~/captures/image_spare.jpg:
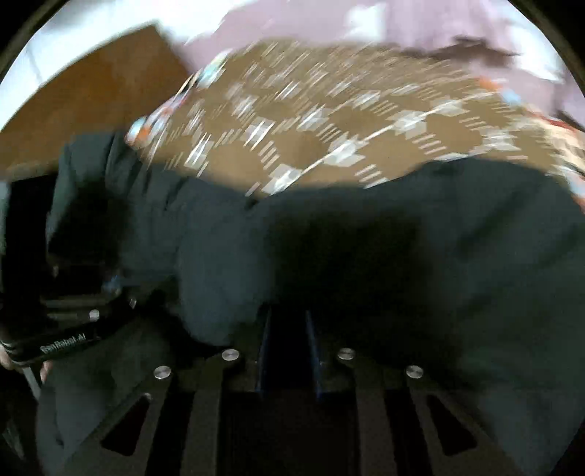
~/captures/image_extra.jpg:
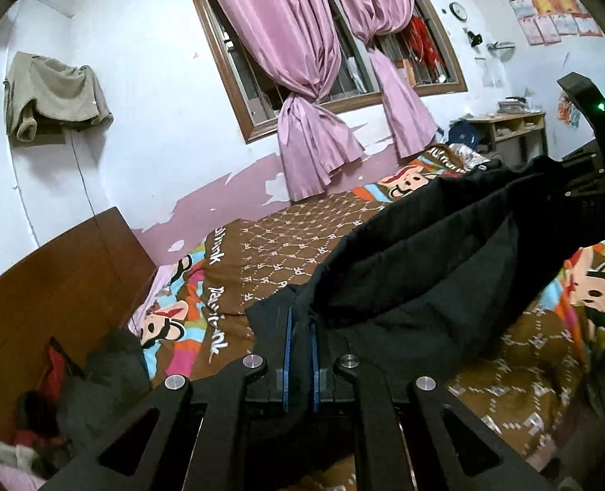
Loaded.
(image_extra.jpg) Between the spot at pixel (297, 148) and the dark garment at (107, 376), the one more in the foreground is the dark garment at (107, 376).
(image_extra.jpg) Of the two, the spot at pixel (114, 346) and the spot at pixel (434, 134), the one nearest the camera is the spot at pixel (114, 346).
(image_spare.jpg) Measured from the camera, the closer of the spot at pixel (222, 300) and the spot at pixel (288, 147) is the spot at pixel (222, 300).
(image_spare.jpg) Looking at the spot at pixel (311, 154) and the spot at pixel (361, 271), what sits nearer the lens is the spot at pixel (361, 271).
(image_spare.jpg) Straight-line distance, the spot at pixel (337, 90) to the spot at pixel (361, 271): 28.2cm.
